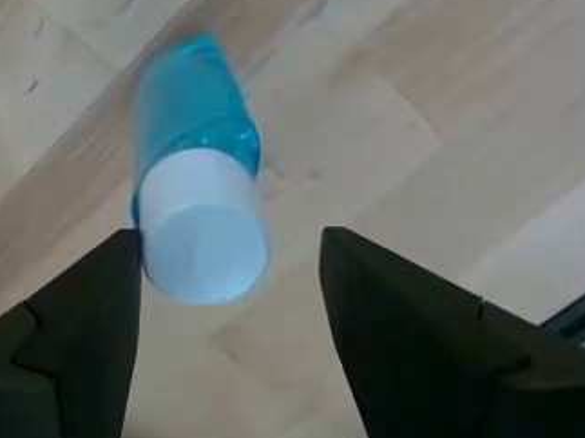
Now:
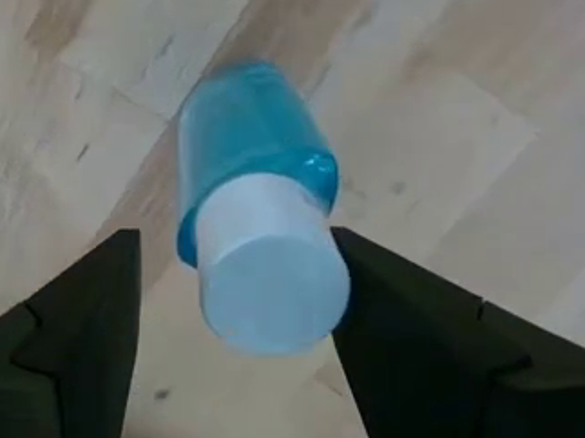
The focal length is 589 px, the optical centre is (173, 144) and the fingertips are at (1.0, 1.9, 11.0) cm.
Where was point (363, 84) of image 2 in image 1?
[300, 73]
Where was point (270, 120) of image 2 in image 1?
[217, 96]
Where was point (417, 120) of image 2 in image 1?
[342, 115]
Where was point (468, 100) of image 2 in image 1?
[389, 105]
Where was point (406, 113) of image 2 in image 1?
[334, 107]
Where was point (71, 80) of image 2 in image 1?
[33, 16]
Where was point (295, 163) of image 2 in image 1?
[232, 137]
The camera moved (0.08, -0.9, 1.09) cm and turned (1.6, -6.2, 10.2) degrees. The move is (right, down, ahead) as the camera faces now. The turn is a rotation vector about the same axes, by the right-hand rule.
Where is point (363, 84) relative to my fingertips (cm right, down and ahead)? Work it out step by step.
Same point in image 1: (300, 73)
Lens distortion: small
With the camera's turn undone = (300, 73) rotated by (-1.6, 6.2, -10.2) degrees = (354, 60)
Parallax in y = 60 - 84 = -24 px
Pixels from centre = 60 - 144 = -84 px
Depth = (focal length * move down - pixels from centre * move ahead) / parallax = (589 * (-0.9) - (-84) * 1.09) / (-24) = (-530.1 - (-91.56)) / (-24) = -438.54 / (-24) = 18.3 cm
Right of the camera = (x - centre x) * depth / focal length = (363 - 173) * 18.3 / 589 = 5.9 cm
Down from the camera = (y - centre y) * depth / focal length = (84 - 144) * 18.3 / 589 = -1.9 cm
Offset = (right, down, depth) - fingertips = (5.9, -1.9, 18.3) - (1.0, 1.9, 11.0) = (4.9, -3.8, 7.3) cm
Between the fingers? no
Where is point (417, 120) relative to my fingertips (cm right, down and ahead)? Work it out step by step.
Same point in image 1: (342, 115)
Lens distortion: small
With the camera's turn undone = (342, 115) rotated by (-1.6, 6.2, -10.2) degrees = (406, 94)
Parallax in y = 94 - 120 = -26 px
Pixels from centre = 94 - 144 = -50 px
Depth = (focal length * move down - pixels from centre * move ahead) / parallax = (589 * (-0.9) - (-50) * 1.09) / (-26) = (-530.1 - (-54.5)) / (-26) = -475.6 / (-26) = 18.3 cm
Right of the camera = (x - centre x) * depth / focal length = (417 - 173) * 18.3 / 589 = 7.6 cm
Down from the camera = (y - centre y) * depth / focal length = (120 - 144) * 18.3 / 589 = -0.7 cm
Offset = (right, down, depth) - fingertips = (7.6, -0.7, 18.3) - (1.0, 1.9, 11.0) = (6.6, -2.6, 7.3) cm
Between the fingers? no
